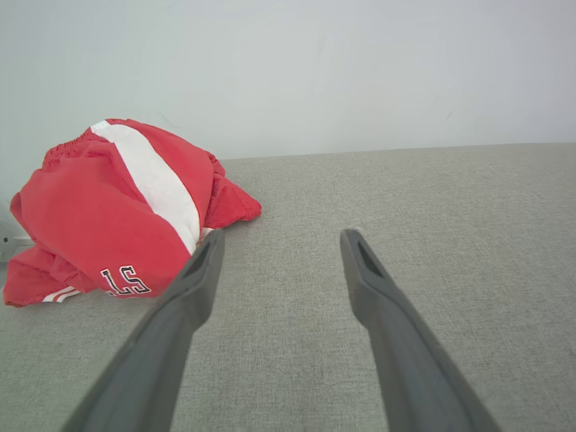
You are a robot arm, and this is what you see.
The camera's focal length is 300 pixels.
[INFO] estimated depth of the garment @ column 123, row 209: 22 cm
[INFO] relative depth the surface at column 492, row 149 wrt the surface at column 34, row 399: 24 cm
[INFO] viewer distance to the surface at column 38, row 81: 52 cm
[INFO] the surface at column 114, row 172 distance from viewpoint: 25 cm
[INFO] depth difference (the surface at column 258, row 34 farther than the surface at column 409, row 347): 42 cm
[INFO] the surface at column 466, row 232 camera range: 28 cm
